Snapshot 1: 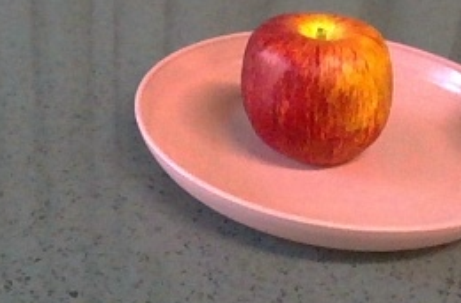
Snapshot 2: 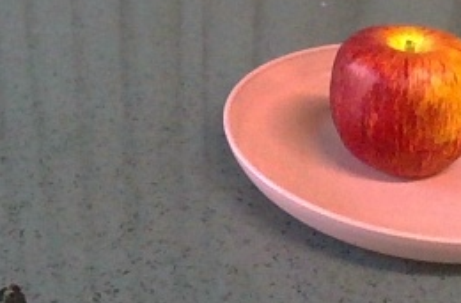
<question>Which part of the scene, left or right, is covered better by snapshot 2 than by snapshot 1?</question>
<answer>left</answer>
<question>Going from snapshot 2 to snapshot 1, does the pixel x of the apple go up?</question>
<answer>no</answer>
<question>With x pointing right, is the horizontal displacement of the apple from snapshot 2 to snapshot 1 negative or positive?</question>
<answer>negative</answer>
